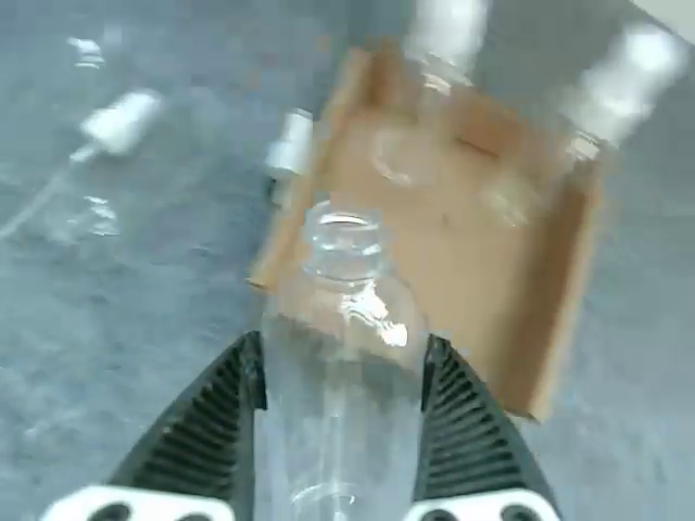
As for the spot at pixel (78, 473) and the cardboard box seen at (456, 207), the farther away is the cardboard box seen at (456, 207).
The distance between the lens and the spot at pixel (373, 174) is 302 millimeters.
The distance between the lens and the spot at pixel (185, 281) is 273 millimeters.
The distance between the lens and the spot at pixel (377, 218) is 295 millimeters.
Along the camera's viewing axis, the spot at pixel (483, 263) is 296 millimeters out.
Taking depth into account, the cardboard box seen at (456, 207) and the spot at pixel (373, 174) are 56 millimeters apart.
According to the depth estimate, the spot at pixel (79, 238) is 272 millimeters from the camera.
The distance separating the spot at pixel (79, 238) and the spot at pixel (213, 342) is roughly 95 millimeters.
